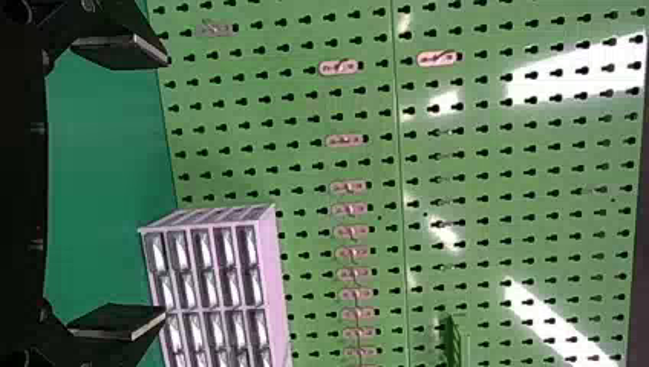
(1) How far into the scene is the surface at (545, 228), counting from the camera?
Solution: 715 mm.
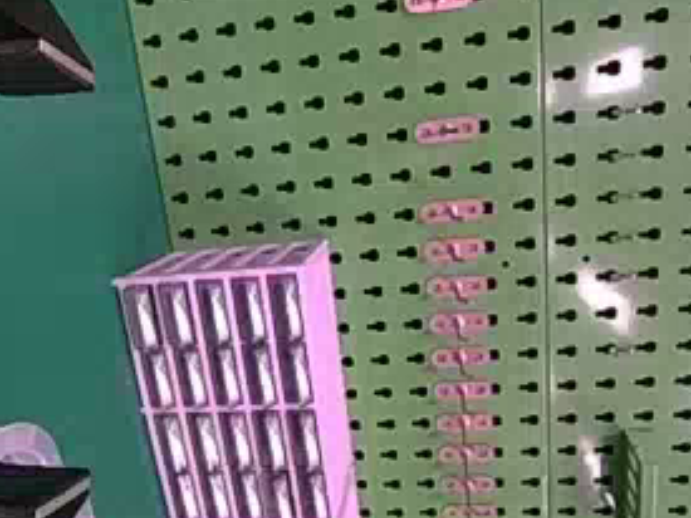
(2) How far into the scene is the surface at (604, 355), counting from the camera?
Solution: 708 mm.
